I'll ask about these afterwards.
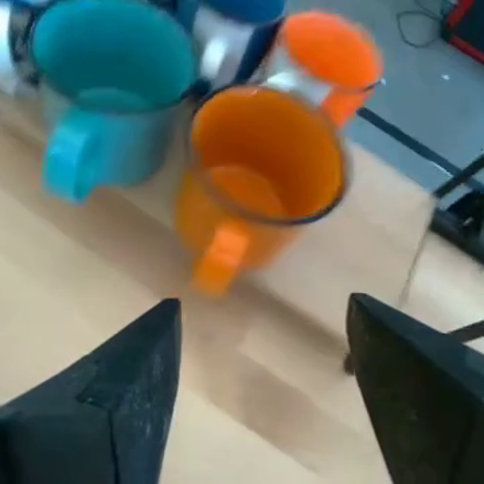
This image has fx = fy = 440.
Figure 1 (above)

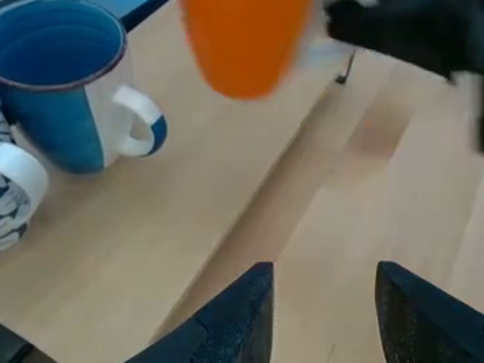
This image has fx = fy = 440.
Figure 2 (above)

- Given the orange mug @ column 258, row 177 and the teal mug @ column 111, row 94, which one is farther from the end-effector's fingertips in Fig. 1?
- the teal mug
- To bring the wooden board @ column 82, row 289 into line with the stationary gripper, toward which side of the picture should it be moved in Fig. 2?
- right
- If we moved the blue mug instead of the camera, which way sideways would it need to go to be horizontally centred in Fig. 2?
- right
